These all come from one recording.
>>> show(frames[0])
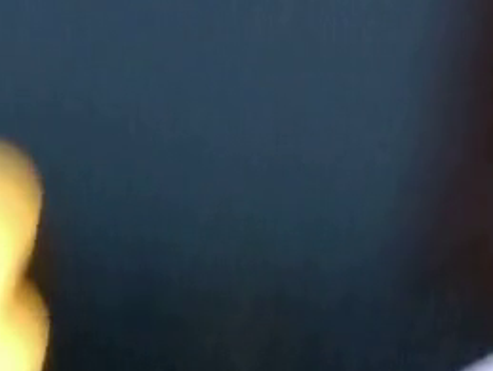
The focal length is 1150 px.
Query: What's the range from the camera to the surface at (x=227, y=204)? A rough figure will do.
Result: ~313 mm
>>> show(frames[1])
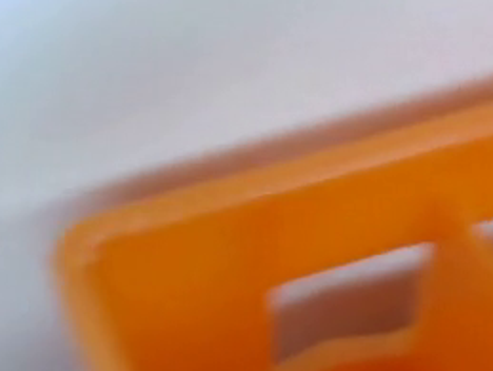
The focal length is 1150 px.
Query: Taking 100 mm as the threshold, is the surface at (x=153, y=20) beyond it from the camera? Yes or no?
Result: yes
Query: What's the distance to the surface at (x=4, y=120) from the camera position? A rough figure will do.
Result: ~218 mm
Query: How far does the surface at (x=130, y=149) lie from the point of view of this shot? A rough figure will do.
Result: ~238 mm
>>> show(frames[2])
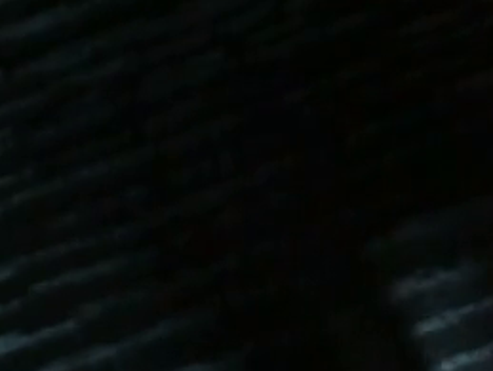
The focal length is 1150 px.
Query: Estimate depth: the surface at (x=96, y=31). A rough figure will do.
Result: ~114 mm
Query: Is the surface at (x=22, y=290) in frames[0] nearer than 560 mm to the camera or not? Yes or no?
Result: yes
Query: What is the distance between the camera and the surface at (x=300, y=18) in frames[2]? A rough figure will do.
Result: ~115 mm
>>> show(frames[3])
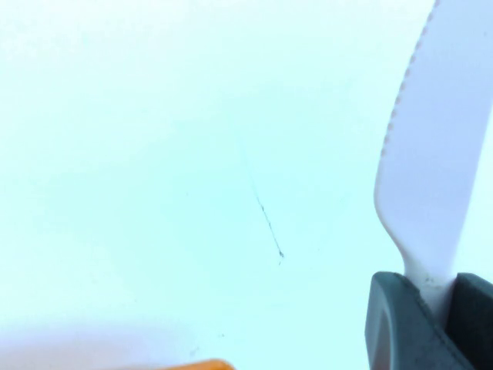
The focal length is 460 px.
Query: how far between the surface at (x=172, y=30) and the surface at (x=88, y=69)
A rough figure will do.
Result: ~43 mm
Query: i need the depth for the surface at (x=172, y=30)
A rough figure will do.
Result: ~221 mm
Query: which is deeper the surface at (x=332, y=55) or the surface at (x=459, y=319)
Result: the surface at (x=332, y=55)
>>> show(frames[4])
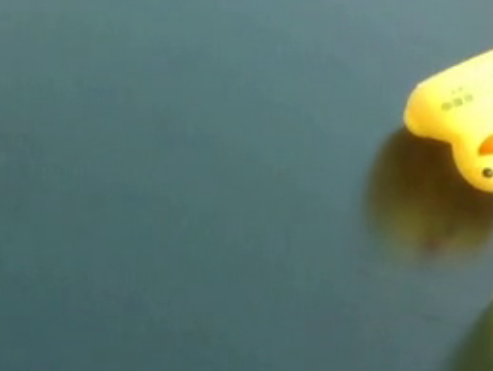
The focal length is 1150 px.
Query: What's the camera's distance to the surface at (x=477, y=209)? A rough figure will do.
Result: ~410 mm
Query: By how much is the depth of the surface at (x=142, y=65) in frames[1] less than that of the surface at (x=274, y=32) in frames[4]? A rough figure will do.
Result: 236 mm
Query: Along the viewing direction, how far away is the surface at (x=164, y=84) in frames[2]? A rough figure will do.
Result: ~115 mm
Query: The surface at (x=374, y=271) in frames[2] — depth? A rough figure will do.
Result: ~121 mm
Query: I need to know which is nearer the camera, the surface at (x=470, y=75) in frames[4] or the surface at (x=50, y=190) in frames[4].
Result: the surface at (x=50, y=190) in frames[4]
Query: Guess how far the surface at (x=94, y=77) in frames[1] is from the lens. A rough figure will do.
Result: ~220 mm
